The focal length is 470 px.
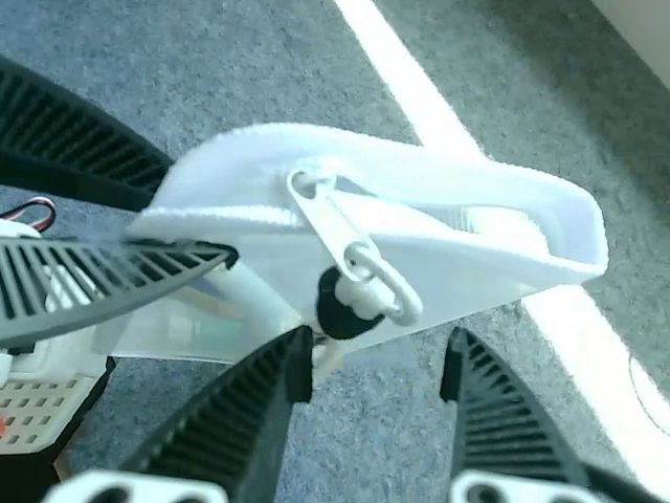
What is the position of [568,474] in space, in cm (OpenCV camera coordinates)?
(3.7, 3.7, 7.8)

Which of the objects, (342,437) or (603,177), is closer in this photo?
(342,437)

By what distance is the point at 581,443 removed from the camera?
0.317 metres

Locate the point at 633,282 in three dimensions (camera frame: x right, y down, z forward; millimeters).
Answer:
(220, 23, 364)

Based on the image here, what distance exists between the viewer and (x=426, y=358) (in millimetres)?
319

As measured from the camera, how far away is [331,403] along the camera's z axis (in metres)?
0.300

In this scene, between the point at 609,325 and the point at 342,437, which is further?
the point at 609,325

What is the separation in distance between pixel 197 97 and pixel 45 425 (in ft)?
0.783

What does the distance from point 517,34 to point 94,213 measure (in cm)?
38.1

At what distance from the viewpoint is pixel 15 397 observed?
0.255 metres

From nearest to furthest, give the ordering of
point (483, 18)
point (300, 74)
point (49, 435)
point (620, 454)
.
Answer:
point (49, 435) → point (620, 454) → point (300, 74) → point (483, 18)

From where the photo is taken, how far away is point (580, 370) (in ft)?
1.095

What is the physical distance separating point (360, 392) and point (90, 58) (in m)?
0.312

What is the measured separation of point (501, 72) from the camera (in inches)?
16.17

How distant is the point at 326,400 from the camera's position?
300 mm

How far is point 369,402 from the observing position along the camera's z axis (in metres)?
0.304

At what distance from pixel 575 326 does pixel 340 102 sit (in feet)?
0.804

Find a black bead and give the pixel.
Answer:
[337,306]
